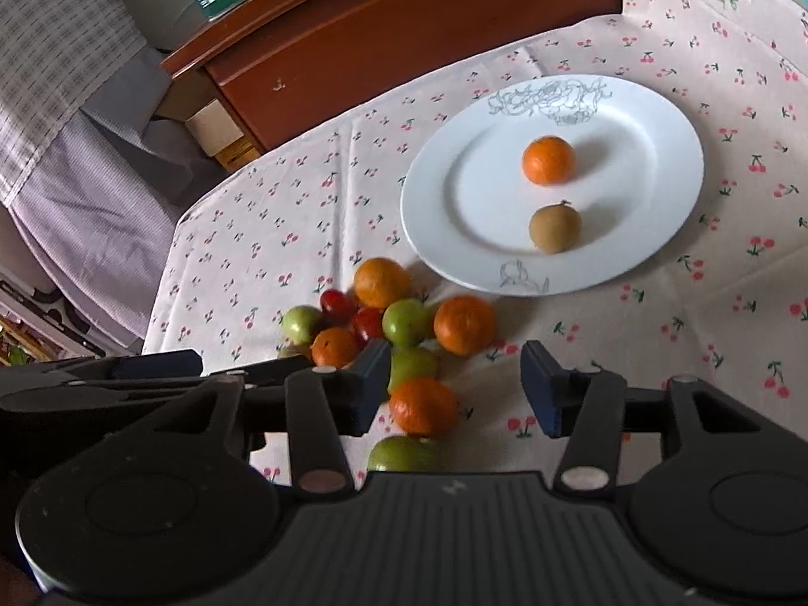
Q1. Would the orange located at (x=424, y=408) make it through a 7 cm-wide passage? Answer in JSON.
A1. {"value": true}

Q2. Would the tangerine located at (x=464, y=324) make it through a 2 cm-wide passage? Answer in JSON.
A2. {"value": false}

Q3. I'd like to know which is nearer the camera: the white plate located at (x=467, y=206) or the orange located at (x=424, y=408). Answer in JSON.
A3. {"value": "orange"}

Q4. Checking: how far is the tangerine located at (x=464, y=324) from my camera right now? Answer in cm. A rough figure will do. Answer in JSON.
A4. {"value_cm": 22}

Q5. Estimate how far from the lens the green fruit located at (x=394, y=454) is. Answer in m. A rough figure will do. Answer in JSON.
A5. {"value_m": 0.19}

